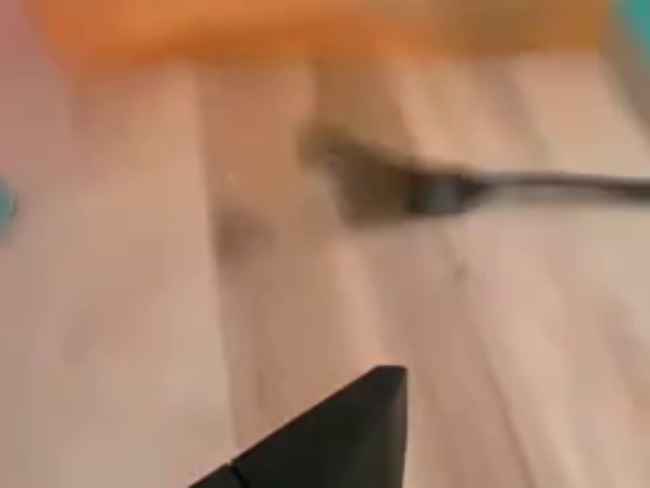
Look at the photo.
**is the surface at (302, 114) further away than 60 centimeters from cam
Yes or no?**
no

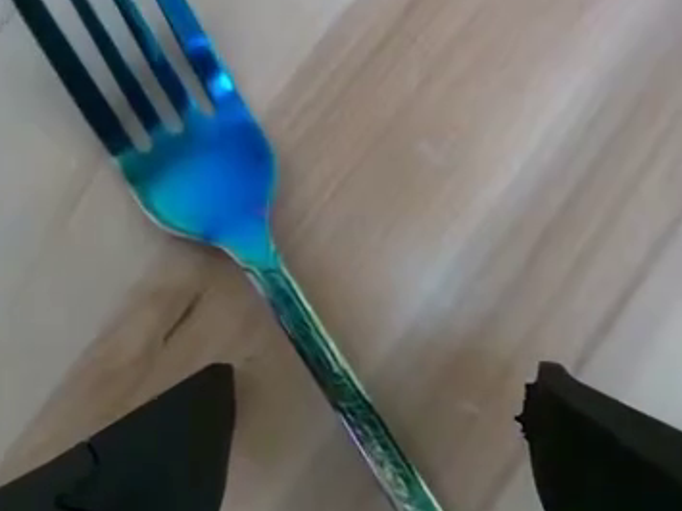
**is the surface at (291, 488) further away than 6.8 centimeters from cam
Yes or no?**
yes

